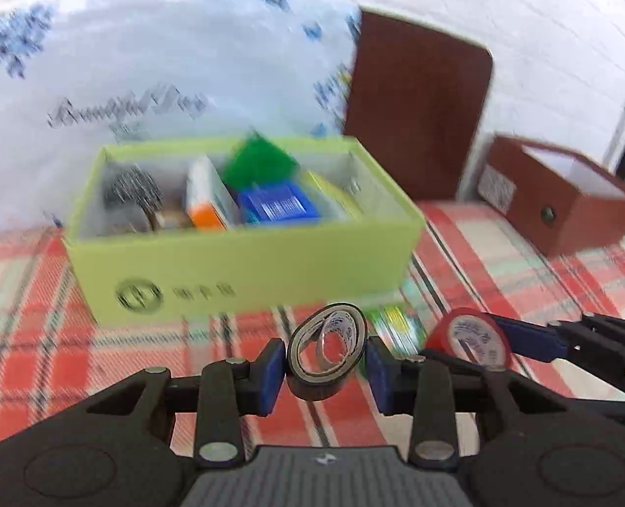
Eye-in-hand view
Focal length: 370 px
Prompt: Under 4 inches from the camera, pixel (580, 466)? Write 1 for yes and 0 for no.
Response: 1

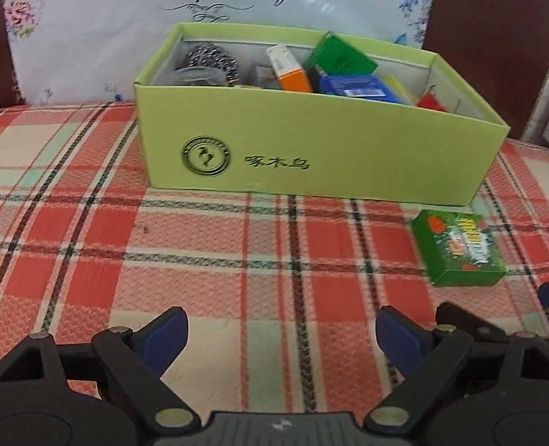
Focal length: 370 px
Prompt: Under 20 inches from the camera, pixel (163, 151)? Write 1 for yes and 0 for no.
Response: 1

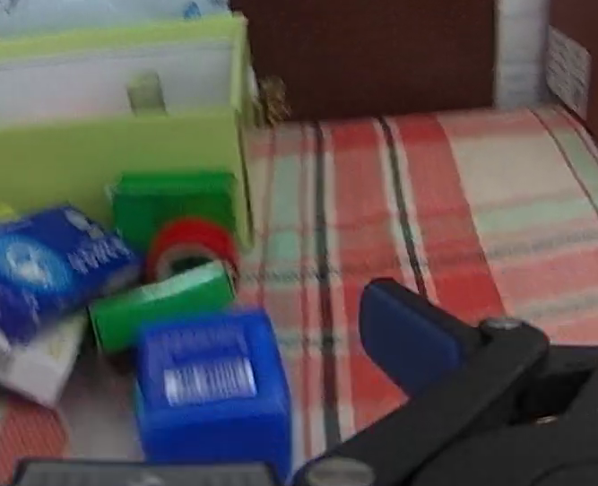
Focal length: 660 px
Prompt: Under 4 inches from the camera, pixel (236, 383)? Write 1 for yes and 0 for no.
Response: 0

